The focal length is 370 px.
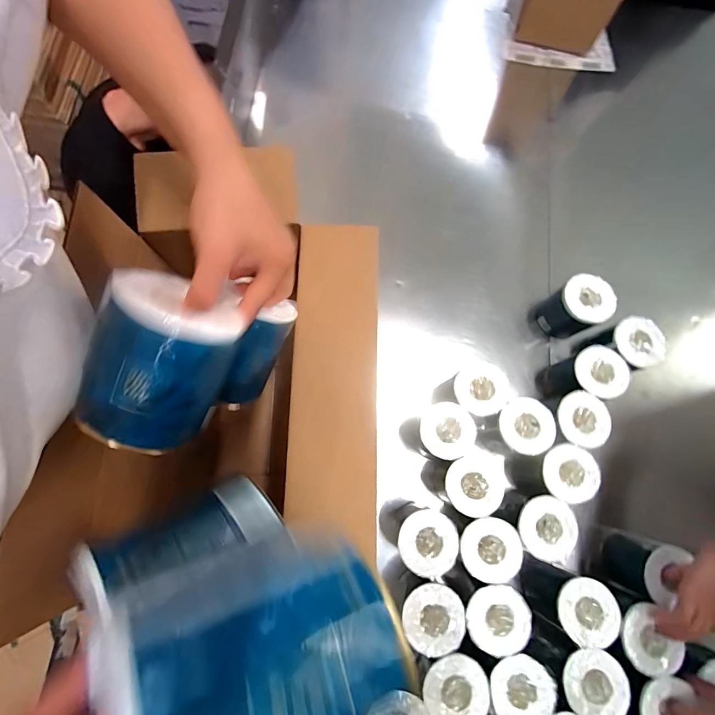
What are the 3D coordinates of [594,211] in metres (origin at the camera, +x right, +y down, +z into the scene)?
(0.989, -0.609, 1.548)

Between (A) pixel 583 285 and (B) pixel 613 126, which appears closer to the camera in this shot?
(A) pixel 583 285

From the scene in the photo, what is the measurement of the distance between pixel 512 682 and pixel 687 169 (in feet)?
5.469

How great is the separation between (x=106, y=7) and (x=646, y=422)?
1232 millimetres

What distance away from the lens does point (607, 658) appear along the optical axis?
540mm

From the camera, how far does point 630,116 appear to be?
1.313 metres

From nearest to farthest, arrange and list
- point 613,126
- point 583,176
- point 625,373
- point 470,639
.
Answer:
point 470,639 < point 625,373 < point 613,126 < point 583,176

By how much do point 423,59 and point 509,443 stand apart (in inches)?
40.52

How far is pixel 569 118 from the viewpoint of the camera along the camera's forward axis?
134.1 centimetres

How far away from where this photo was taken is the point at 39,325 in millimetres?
241

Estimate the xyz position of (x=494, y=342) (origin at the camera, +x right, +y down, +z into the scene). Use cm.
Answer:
(28.1, -3.1, 76.1)

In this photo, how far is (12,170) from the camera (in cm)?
18.4

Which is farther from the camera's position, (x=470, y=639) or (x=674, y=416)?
(x=674, y=416)

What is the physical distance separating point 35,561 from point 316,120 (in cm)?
122.4

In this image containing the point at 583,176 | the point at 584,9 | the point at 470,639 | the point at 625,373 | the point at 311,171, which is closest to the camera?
the point at 470,639

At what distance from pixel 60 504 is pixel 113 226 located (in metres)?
0.283

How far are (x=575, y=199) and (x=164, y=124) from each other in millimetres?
1733

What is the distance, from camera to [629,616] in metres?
0.558

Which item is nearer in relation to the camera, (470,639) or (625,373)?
(470,639)

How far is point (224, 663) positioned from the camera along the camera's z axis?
0.454 feet

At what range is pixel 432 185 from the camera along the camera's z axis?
111.2 cm

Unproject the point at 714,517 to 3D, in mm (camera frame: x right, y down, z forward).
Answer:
(822, 368, 856)

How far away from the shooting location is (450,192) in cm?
108.9
